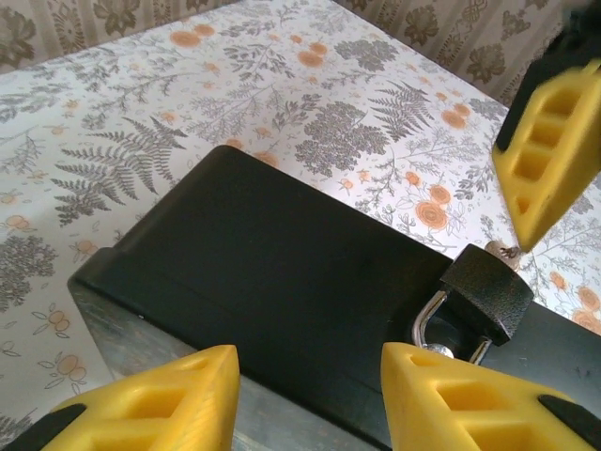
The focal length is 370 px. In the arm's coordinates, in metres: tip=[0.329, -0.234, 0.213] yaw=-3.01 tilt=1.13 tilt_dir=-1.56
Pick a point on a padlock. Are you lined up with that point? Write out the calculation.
Padlock: at (488, 293)
Going straight down, the gripper lands at: (288, 388)
Gap right in the image ~ 0.071 m
Gap up in the image ~ 0.032 m
Image right, in the arm's axes = (cos(yaw), sin(yaw)) = (cos(-3.01), sin(-3.01)) = (-0.991, -0.131)
Image up, in the arm's axes = (-sin(yaw), cos(yaw)) = (0.131, -0.991)
Move = gap right * image right + gap up * image up = 0.071 * (-0.991, -0.131) + 0.032 * (0.131, -0.991) = (-0.066, -0.041) m
New position = tip + move = (0.329, -0.234) + (-0.066, -0.041) = (0.263, -0.275) m
Length of the move = sqrt((-0.066)**2 + (-0.041)**2) = 0.078 m
Lined up (within 0.02 m)? 0.078 >= 0.02, so no
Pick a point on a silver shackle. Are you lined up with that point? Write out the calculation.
Silver shackle: at (427, 315)
Going straight down, the gripper lands at: (288, 388)
Gap right in the image ~ 0.048 m
Gap up in the image ~ 0.025 m
Image right, in the arm's axes = (cos(yaw), sin(yaw)) = (cos(-3.01), sin(-3.01)) = (-0.991, -0.131)
Image up, in the arm's axes = (-sin(yaw), cos(yaw)) = (0.131, -0.991)
Move = gap right * image right + gap up * image up = 0.048 * (-0.991, -0.131) + 0.025 * (0.131, -0.991) = (-0.044, -0.031) m
New position = tip + move = (0.329, -0.234) + (-0.044, -0.031) = (0.285, -0.265) m
Length of the move = sqrt((-0.044)**2 + (-0.031)**2) = 0.054 m
Lined up (within 0.02 m)? 0.054 >= 0.02, so no
